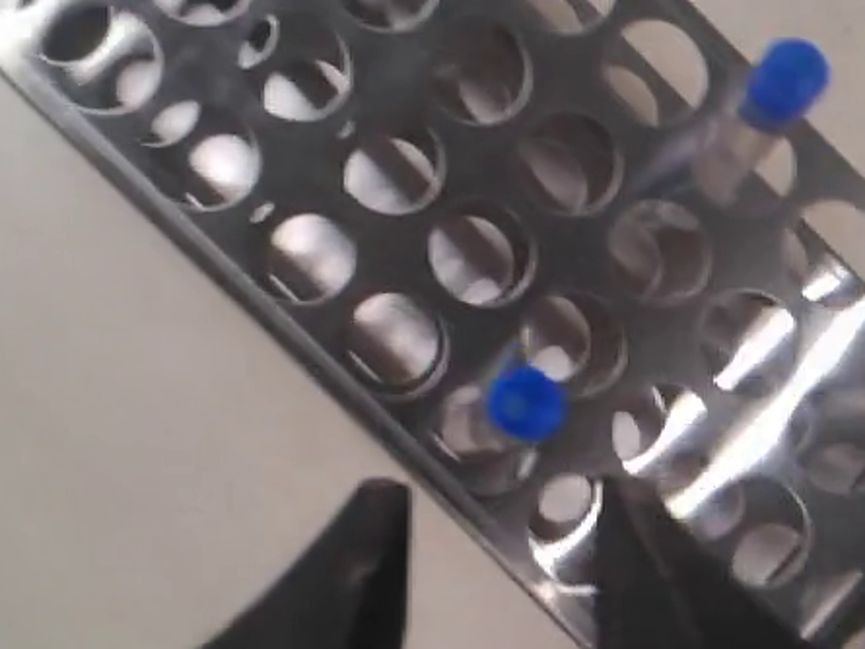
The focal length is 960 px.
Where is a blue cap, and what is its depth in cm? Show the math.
Location: (527, 403)
Opposite edges: (489, 386), (562, 423)
Span in the image = √((562 - 489)² + (423 - 386)²) = 82 px
Actual span ≈ 1.4 cm
Distance from the camera = focal length · actual span / span in the image = 960 · 1.4 / 82 = 16.4 cm
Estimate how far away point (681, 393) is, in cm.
19.9
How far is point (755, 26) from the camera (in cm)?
29.2
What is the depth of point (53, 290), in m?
0.265
